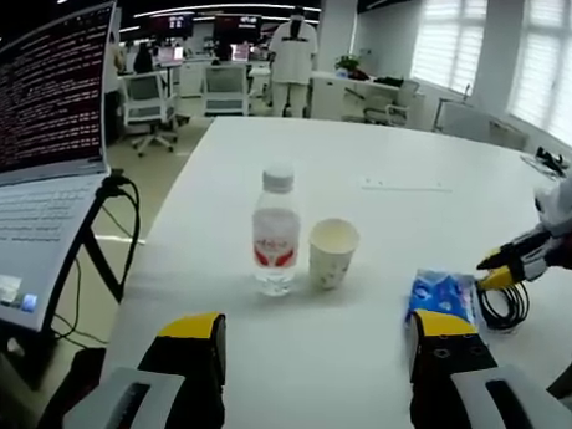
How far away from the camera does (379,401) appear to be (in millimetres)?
227

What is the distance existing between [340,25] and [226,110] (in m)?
4.482

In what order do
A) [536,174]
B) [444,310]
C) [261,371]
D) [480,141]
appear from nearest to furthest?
[261,371] → [444,310] → [536,174] → [480,141]

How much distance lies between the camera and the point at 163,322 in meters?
0.301

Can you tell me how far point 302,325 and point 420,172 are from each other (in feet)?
2.073

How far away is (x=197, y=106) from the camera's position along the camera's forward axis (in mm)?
4235

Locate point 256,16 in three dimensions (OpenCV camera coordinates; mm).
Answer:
(-451, -2469, 2635)

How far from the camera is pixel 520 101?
1840 mm

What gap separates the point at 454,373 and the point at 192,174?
25.75 inches

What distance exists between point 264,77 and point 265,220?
10.391 ft

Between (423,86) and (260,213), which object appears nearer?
(260,213)

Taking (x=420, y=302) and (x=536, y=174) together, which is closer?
(x=420, y=302)

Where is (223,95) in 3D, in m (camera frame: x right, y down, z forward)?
(-0.645, -1.158, 2.362)

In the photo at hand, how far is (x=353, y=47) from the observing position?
5.692 meters

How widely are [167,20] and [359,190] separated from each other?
3442mm

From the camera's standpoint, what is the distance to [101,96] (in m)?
0.259

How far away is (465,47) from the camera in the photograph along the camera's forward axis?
257.2cm

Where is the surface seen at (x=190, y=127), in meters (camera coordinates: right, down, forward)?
(-1.329, -1.163, 3.315)

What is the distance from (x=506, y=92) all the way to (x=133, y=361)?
143.40 inches

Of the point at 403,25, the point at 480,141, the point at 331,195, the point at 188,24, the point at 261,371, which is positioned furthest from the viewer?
the point at 403,25

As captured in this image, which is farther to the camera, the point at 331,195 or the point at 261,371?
the point at 331,195

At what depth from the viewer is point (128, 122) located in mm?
2231

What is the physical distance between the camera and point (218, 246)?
1.403ft
